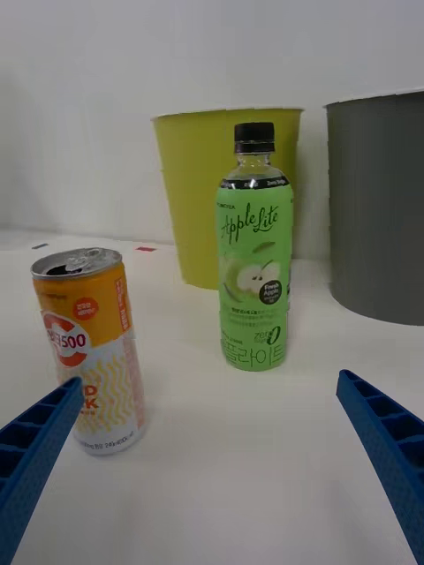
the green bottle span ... 20.6 centimeters
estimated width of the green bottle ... 6.0 centimeters
